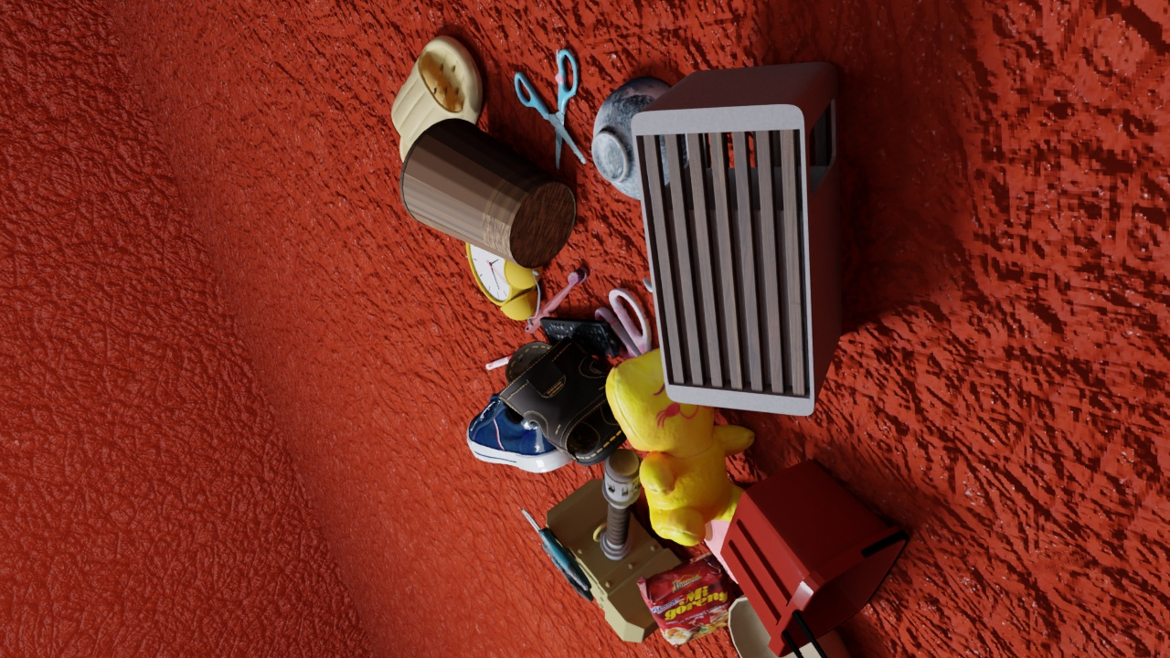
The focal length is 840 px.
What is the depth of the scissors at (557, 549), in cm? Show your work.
Opposite edges: (523, 508), (593, 598)
Actual size across the view ≈ 14.3 cm
Size in pixels = √((593 - 523)² + (598 - 508)²) = 114 px
Distance = focal length × actual size / size in pixels = 840 × 14.3 / 114 = 105.4 cm
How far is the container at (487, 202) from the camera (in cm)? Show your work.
Opposite edges: (407, 154), (570, 235)
Actual size across the view ≈ 20.4 cm
Size in pixels = √((570 - 407)² + (235 - 154)²) = 182 px
Distance = focal length × actual size / size in pixels = 840 × 20.4 / 182 = 94.2 cm
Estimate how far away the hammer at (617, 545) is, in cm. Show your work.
Opposite edges: (549, 509), (656, 628)
Actual size across the view ≈ 18.6 cm
Size in pixels = √((656 - 549)² + (628 - 509)²) = 160 px
Distance = focal length × actual size / size in pixels = 840 × 18.6 / 160 = 97.7 cm
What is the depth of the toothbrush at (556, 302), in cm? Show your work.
Opposite edges: (586, 267), (525, 330)
Actual size across the view ≈ 10.8 cm
Size in pixels = √((586 - 525)² + (330 - 267)²) = 88 px
Distance = focal length × actual size / size in pixels = 840 × 10.8 / 88 = 103.1 cm
